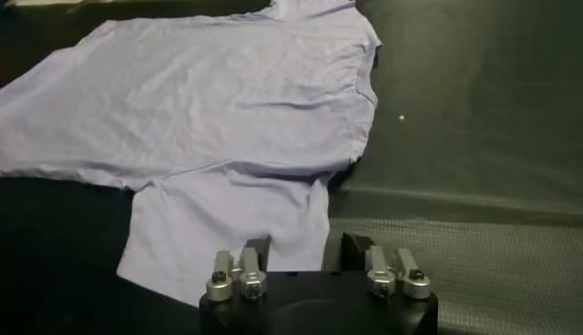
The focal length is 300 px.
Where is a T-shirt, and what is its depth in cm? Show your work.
Location: (228, 137)
Edges: (33, 177), (368, 136)
Span in the image = √((368 - 33)² + (177 - 136)²) = 337 px
True span ≈ 37.1 cm
Depth = focal length · true span / span in the image = 300 · 37.1 / 337 = 33.0 cm
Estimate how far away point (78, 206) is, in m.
0.30
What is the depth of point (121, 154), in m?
0.33
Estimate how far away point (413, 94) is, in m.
0.33
